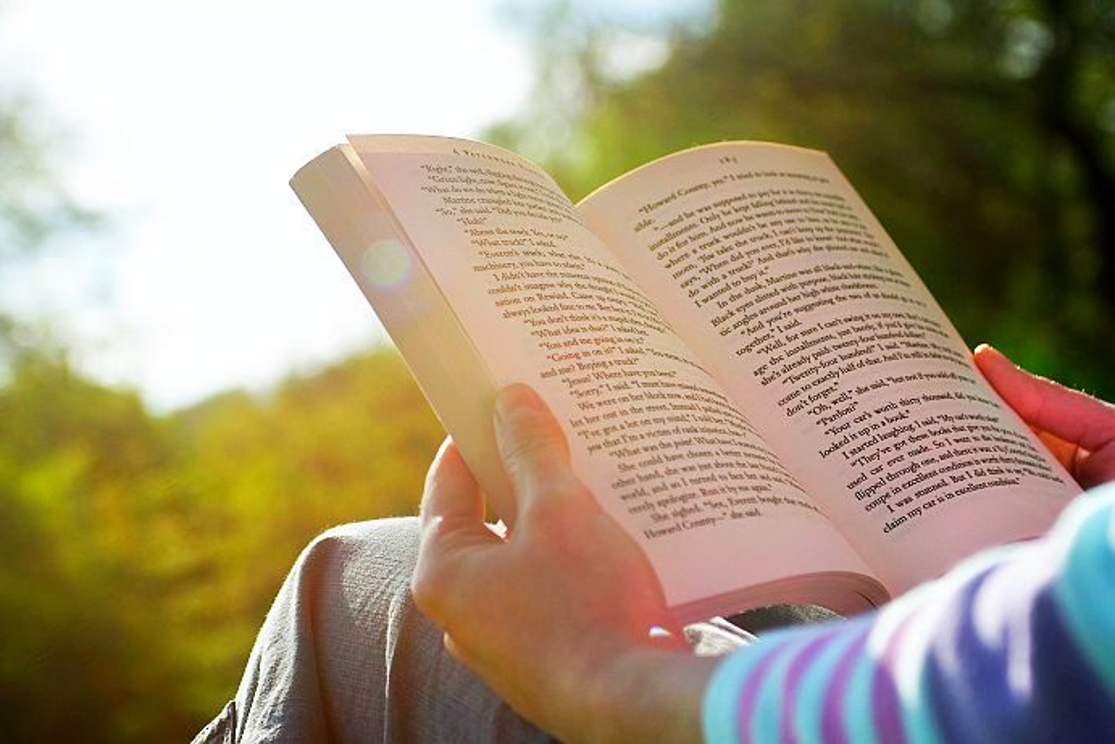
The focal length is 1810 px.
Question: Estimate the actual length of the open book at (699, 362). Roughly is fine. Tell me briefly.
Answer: I'd say 0.21 m.

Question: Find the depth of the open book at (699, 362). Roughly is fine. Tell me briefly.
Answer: About 0.48 m from the camera.

